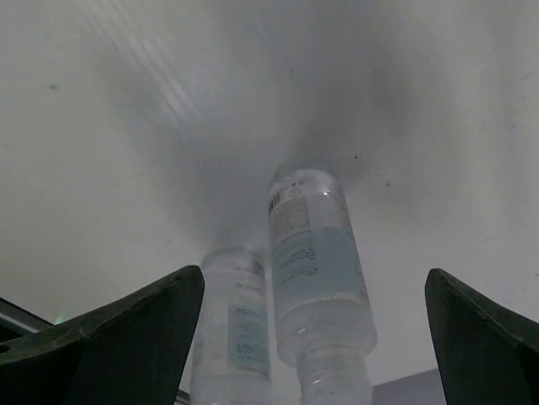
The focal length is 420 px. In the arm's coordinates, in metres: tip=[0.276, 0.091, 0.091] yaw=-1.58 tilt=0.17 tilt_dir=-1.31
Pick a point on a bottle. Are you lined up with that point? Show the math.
Bottle: at (325, 324)
Where the gripper would land: (290, 139)
Error right in the image ≈ 0.003 m
Error up in the image ≈ -0.018 m
Image right, in the arm's axes = (cos(yaw), sin(yaw)) = (cos(-1.58), sin(-1.58)) = (-0.009, -1.000)
Image up, in the arm's axes = (-sin(yaw), cos(yaw)) = (1.000, -0.009)
Move = error right × image right + error up × image up = 0.003 × (-0.009, -1.000) + (-0.018) × (1.000, -0.009) = (-0.018, -0.003) m
Target = tip + move = (0.276, 0.091) + (-0.018, -0.003) = (0.258, 0.088) m
Distance to move = √((-0.018)² + (-0.003)²) = 0.018 m
Lined up (within 0.02 m)? 0.018 < 0.02, so yes
